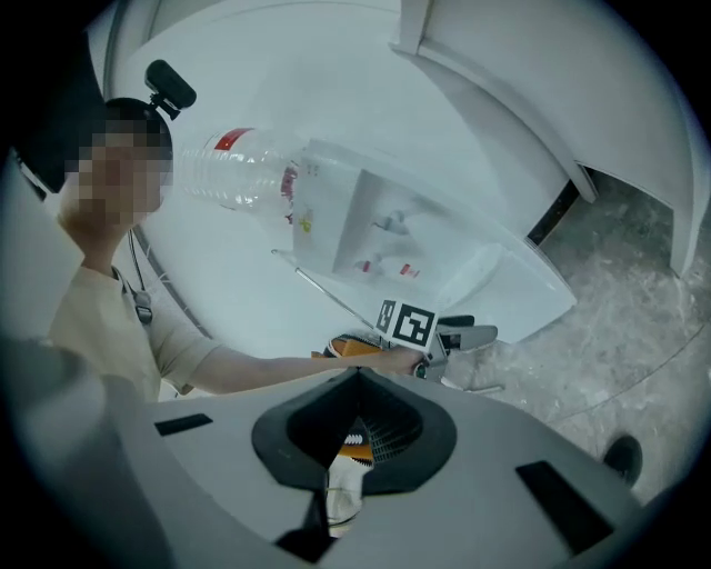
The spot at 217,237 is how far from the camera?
It's about 794 mm away.
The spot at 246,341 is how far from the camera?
It's about 2024 mm away.
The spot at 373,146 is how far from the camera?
It's about 398 mm away.
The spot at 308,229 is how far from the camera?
It's about 328 mm away.
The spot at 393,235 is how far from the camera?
It's about 339 mm away.
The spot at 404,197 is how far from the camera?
It's about 269 mm away.
